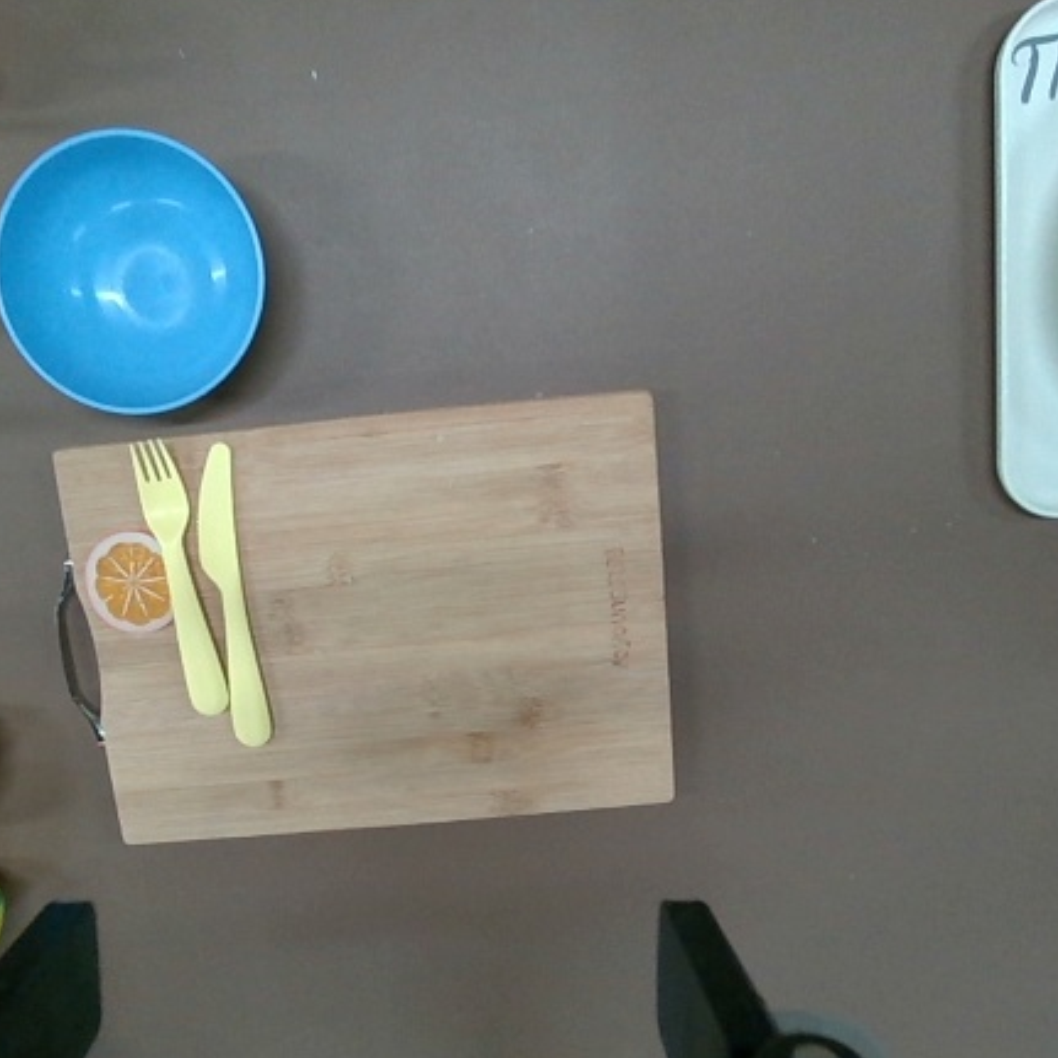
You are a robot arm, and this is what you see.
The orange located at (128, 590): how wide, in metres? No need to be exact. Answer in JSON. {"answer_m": 0.04}
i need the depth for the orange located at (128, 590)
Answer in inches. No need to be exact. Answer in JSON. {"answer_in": 21}
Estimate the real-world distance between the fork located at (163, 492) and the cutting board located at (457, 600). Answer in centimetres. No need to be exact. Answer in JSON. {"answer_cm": 17}
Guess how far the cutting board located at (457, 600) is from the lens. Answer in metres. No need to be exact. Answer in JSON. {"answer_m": 0.53}
